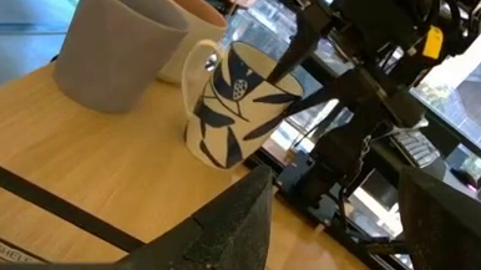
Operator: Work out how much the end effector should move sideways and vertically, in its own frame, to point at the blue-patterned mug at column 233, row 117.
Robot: left: 67 mm, then down: 74 mm
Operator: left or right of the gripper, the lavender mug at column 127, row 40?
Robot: left
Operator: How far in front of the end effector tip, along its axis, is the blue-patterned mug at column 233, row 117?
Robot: 242 mm
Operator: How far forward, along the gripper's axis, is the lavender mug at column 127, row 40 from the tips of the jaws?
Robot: 218 mm
